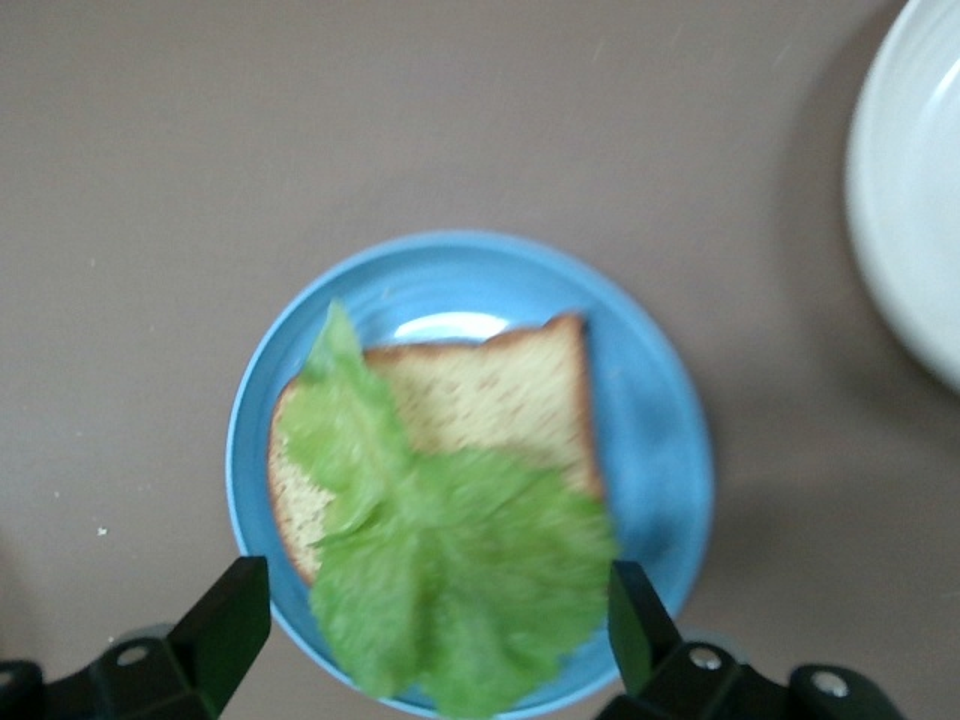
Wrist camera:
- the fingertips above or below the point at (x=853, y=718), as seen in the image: above
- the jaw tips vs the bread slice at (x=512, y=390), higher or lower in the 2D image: lower
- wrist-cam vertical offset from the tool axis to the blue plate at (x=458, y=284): 8.3 centimeters up
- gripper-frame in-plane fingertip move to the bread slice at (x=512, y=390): 2.3 centimeters to the right, 4.1 centimeters up
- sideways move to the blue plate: 0.1 centimeters to the right
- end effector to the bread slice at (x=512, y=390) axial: 6.7 centimeters
